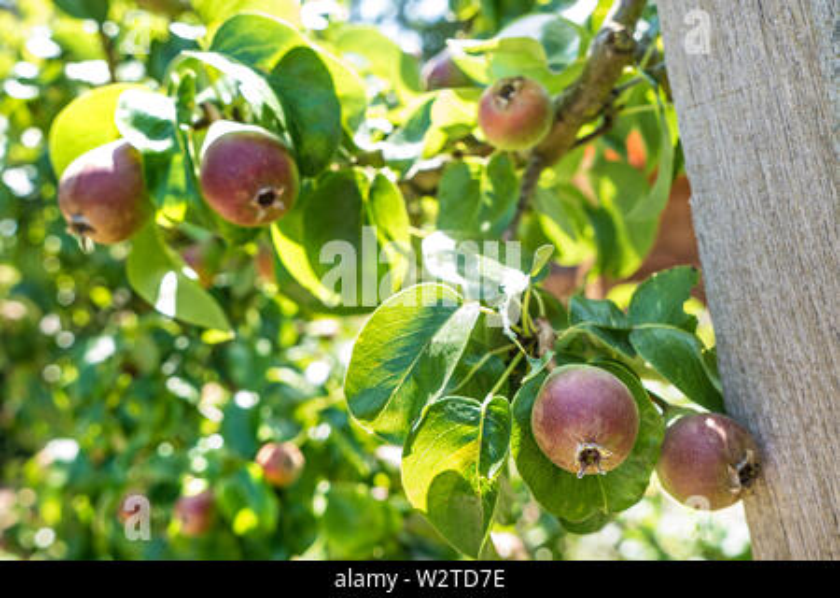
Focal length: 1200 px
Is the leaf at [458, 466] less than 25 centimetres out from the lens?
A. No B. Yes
A. No
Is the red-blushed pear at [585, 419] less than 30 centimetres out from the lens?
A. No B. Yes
A. No
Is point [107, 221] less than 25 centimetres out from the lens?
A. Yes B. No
B. No
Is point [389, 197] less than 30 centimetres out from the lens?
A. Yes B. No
B. No
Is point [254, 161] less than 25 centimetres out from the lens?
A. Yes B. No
B. No
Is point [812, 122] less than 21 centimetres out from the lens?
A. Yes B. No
B. No
